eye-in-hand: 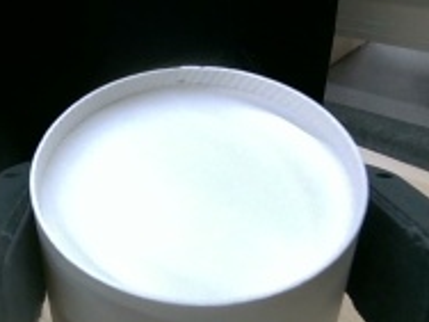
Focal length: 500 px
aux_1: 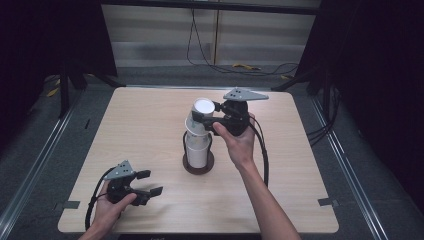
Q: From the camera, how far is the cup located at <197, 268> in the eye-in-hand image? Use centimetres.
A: 7
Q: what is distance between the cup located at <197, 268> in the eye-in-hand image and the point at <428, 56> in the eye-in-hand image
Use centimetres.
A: 234
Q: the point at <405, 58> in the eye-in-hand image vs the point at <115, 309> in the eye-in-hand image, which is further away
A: point at <405, 58> in the eye-in-hand image
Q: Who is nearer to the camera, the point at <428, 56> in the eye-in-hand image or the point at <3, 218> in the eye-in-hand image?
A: point at <3, 218> in the eye-in-hand image
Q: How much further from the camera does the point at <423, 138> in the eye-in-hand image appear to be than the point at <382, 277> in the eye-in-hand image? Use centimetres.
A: 170
